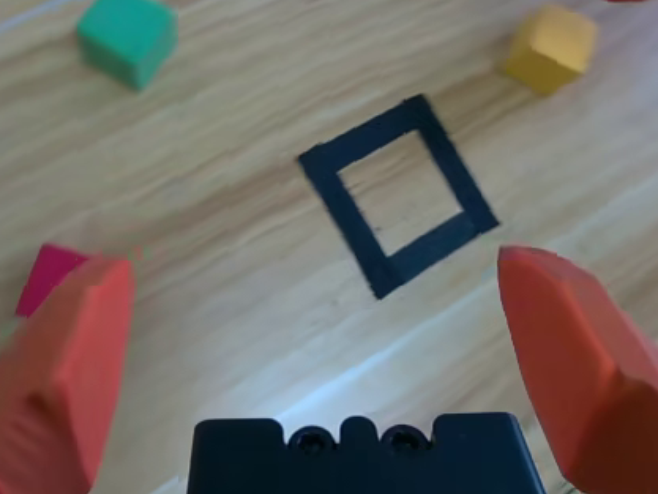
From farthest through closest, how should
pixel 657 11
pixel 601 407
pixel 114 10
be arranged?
pixel 657 11 → pixel 114 10 → pixel 601 407

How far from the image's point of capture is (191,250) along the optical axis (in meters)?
0.363

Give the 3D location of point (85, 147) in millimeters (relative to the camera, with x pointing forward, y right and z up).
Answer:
(356, -144, 59)

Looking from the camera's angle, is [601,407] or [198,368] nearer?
[601,407]

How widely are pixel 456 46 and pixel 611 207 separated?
0.508ft

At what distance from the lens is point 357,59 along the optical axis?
1.354ft

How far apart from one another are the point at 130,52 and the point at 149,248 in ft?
0.363

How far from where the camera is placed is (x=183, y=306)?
14.03 inches

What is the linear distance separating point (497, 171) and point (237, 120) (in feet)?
0.581

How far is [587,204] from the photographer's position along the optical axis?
441 millimetres

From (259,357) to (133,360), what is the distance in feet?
0.237

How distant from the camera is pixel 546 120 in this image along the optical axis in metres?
0.443

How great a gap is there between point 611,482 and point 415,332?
0.282m

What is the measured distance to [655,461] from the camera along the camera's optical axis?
10.0cm

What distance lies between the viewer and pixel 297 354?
1.213 feet

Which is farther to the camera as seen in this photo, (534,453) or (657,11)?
(657,11)

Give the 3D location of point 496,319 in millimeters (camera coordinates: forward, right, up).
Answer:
(408, 106, -46)

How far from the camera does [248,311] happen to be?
0.366 meters

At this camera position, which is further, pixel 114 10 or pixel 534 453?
pixel 534 453

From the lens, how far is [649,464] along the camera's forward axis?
0.101m

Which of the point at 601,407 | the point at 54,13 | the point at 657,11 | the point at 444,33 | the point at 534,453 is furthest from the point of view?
the point at 657,11

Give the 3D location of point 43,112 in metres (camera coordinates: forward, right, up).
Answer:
(0.353, -0.169, 0.079)

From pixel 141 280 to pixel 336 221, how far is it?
0.124 meters
